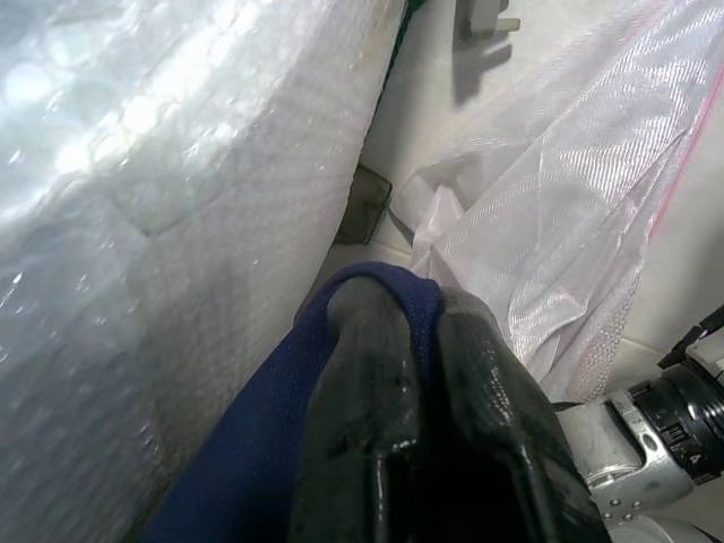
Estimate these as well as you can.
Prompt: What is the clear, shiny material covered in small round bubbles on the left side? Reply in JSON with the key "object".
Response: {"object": "bubble wrap"}

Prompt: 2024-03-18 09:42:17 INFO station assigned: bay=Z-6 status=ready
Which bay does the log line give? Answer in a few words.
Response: Bay Z-6

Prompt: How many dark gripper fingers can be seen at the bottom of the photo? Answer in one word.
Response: Two

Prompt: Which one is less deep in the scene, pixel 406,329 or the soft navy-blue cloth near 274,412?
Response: pixel 406,329

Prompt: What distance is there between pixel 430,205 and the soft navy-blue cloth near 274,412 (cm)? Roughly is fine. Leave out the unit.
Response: 34

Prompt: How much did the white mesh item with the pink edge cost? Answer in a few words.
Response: Can't tell from the photo.

